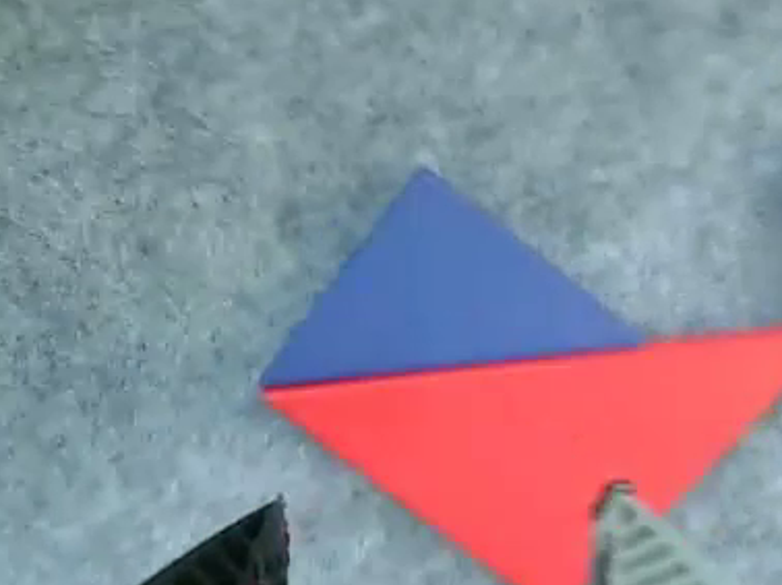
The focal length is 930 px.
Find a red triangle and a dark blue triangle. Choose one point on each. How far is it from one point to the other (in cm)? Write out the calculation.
Red triangle: at (501, 453), depth ≈ 16.3 cm
Dark blue triangle: at (443, 290), depth ≈ 15.7 cm
Offset across the image ≈ 3.0 cm
Depth offset = 16.3 - 15.7 = 0.6 cm
Distance = sqrt(offset across the image^2 + depth offset^2) = sqrt(3.0^2 + 0.6^2) = 3.1 cm
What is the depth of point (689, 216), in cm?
15.7
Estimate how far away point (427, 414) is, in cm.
16.2
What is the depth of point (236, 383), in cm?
17.4
